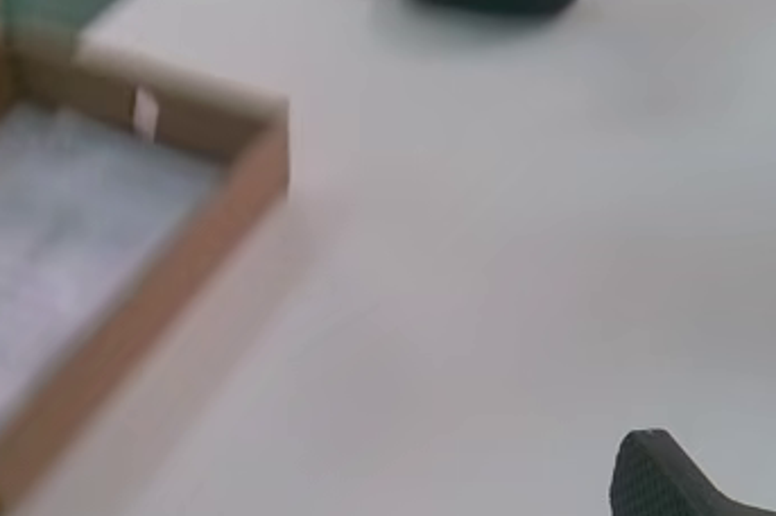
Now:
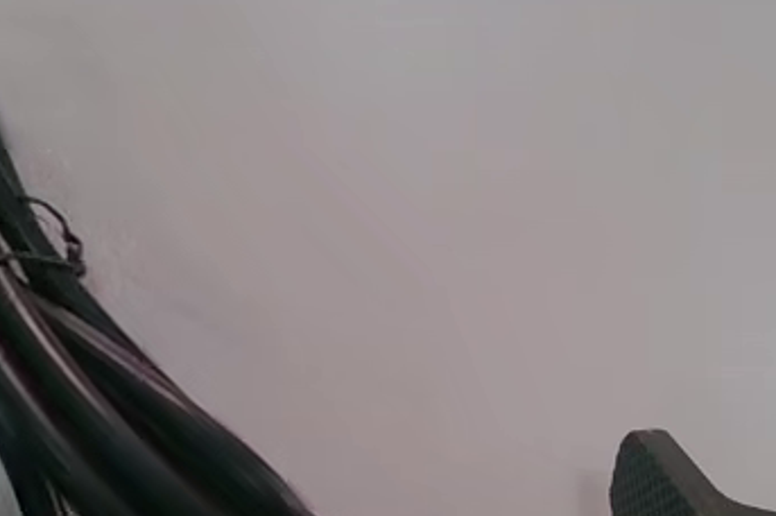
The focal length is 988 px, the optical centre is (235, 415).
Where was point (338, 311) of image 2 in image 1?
out of view
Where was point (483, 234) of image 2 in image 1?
out of view
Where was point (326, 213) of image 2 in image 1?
out of view
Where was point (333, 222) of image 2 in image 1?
out of view
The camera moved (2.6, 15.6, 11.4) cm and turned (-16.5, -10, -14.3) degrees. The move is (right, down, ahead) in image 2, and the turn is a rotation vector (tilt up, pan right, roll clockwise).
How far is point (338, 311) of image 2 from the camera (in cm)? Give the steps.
In image 1: out of view, so can't triangulate
Depth by eye ~ 18.4 cm
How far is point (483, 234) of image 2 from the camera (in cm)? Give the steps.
In image 1: out of view, so can't triangulate
Depth by eye ~ 18.7 cm
